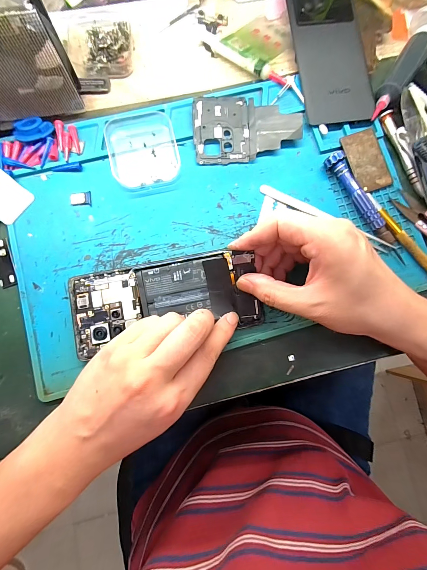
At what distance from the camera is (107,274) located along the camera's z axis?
9.14 inches

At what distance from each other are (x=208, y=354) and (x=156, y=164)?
0.609 ft

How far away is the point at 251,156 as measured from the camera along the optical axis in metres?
0.257

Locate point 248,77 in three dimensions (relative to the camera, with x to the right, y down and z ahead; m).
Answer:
(0.037, -0.218, 0.272)

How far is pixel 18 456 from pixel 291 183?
0.308 m

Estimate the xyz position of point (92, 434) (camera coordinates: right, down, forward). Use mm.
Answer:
(-79, 98, 169)

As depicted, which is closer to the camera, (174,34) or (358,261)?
(358,261)

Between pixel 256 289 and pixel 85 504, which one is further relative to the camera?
pixel 85 504

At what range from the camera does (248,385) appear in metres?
0.233

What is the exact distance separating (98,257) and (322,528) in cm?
31.2

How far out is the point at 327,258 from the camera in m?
0.171

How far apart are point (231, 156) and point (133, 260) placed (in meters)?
0.140

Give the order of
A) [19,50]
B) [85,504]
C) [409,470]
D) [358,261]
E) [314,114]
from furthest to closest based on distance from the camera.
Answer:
[409,470]
[85,504]
[314,114]
[19,50]
[358,261]

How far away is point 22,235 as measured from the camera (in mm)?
239

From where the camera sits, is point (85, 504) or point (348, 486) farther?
point (85, 504)

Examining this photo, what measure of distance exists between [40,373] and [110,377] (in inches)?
3.80

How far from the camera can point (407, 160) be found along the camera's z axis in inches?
10.26

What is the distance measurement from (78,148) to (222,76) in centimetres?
16.8

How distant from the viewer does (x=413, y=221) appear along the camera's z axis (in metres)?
0.254

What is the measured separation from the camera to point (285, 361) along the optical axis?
0.236m

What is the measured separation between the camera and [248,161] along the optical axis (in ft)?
0.848

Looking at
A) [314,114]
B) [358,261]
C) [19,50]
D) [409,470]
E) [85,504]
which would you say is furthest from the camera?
[409,470]

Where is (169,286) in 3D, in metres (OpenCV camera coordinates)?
(-0.039, 0.001, 0.231)
